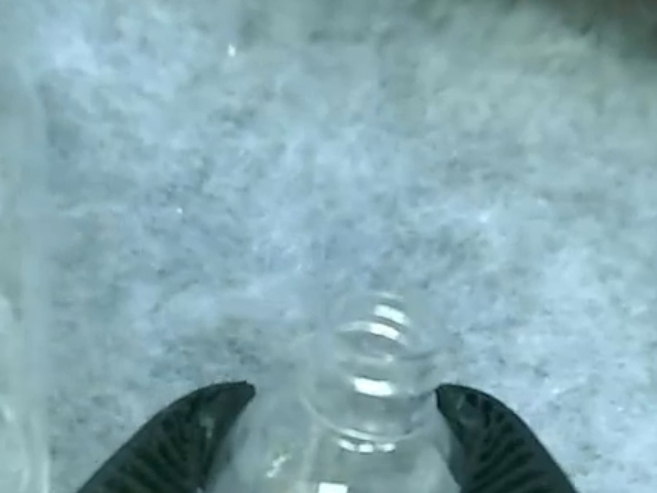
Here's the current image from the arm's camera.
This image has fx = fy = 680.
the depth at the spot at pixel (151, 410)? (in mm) around 126 millimetres
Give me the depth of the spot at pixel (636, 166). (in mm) around 100 millimetres
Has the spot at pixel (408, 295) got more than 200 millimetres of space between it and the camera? nope
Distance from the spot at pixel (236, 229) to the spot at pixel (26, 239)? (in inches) around 1.3 inches
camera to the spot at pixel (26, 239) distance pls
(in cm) around 11.2 centimetres
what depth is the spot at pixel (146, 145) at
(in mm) around 104 millimetres
